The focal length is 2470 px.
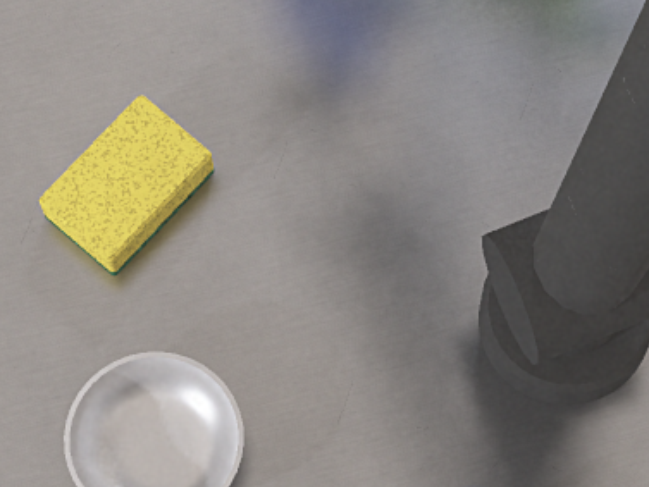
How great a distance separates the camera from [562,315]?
4.209 ft

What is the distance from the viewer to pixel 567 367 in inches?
54.05

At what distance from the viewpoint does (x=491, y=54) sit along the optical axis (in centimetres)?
146.7

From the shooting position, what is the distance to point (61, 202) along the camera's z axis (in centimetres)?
141.0

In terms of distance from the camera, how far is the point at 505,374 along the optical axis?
1.392m

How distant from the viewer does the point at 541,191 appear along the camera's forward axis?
4.727ft

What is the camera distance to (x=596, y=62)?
1464mm

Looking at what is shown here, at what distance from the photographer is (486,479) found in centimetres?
139.0
